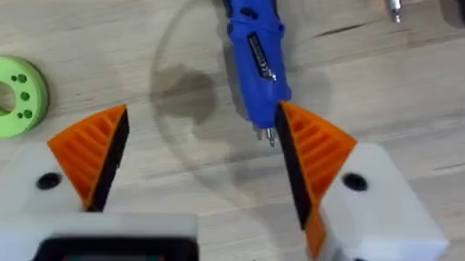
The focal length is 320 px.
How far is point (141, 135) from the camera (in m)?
0.371
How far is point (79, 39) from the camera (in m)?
0.356
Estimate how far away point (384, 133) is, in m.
0.361
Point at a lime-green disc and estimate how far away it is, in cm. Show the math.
Position in the image: (2, 123)
Edges: (3, 57), (3, 137)
Apparent size = 137 - 57 = 80 px
Real size ~ 8.7 cm
Distance = focal length * real size / apparent size = 320 * 8.7 / 80 = 34.8 cm
